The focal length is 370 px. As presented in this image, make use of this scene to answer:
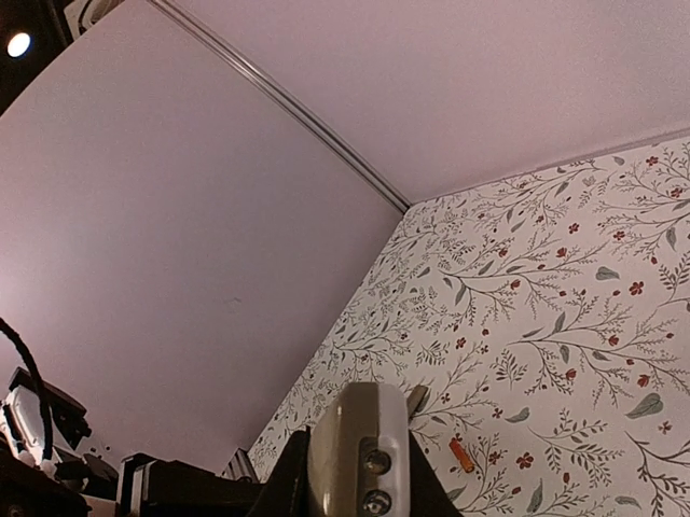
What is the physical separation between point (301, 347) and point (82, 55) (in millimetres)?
887

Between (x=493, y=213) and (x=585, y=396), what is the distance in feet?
1.242

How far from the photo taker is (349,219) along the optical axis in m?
0.904

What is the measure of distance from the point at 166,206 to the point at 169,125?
0.187 meters

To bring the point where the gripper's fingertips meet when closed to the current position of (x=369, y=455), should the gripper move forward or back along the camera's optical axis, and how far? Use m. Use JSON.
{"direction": "back", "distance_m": 0.029}

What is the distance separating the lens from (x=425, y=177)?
81.5cm

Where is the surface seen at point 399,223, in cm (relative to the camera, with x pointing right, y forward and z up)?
(12.9, 88.5, 8.3)

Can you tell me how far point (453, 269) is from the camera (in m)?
0.581

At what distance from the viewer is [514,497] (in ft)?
0.844

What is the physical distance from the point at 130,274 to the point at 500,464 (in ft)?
2.389

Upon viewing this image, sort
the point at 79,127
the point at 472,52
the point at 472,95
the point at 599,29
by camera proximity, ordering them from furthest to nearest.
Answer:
the point at 79,127, the point at 472,95, the point at 472,52, the point at 599,29

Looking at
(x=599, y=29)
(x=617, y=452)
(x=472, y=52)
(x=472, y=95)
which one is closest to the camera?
(x=617, y=452)

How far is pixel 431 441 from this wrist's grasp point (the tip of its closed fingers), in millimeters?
346

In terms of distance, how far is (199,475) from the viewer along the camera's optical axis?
4.72 inches

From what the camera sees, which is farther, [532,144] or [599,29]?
[532,144]

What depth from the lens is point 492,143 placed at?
60.5 centimetres

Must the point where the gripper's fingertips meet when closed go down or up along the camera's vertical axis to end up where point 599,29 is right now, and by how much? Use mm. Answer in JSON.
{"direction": "up", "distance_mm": 332}

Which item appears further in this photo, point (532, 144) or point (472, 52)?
point (532, 144)

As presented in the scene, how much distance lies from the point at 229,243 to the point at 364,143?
0.387m

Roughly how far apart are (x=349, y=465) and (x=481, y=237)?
56.3cm

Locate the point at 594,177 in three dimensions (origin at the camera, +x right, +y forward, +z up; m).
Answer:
(0.349, 0.428, 0.113)

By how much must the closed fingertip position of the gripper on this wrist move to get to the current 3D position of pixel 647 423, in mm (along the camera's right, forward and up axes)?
(239, 110, -80)

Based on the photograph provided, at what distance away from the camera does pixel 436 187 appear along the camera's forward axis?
825mm

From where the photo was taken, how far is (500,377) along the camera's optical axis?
36.8 cm

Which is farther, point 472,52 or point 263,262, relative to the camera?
point 263,262

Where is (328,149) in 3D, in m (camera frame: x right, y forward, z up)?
(-0.045, 0.891, 0.270)

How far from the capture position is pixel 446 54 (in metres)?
0.504
